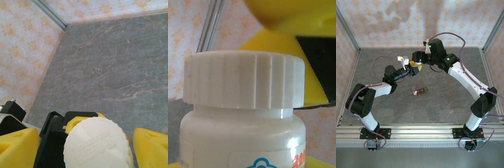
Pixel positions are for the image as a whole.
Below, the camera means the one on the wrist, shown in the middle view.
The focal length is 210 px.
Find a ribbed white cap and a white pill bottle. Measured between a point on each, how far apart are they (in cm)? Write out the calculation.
Ribbed white cap: pixel (245, 82), depth ≈ 5.5 cm
White pill bottle: pixel (242, 143), depth ≈ 5.4 cm
Difference across the image ≈ 1.6 cm
Depth difference = 5.5 - 5.4 = 0.1 cm
Distance = sqrt(difference across the image^2 + depth difference^2) = sqrt(1.6^2 + 0.1^2) = 1.6 cm
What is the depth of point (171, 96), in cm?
76.0
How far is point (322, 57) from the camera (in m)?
0.121
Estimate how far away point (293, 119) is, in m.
0.064
